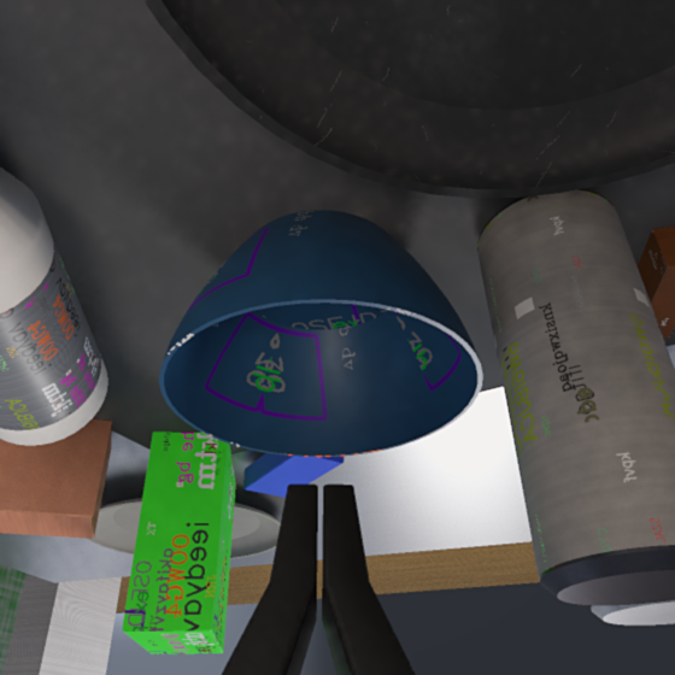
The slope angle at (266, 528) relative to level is 20 deg.
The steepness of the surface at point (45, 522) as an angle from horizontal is 0 deg.
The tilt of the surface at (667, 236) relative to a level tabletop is 90 deg.
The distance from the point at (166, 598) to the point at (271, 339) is 6.5in.
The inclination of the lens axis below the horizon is 34 deg.
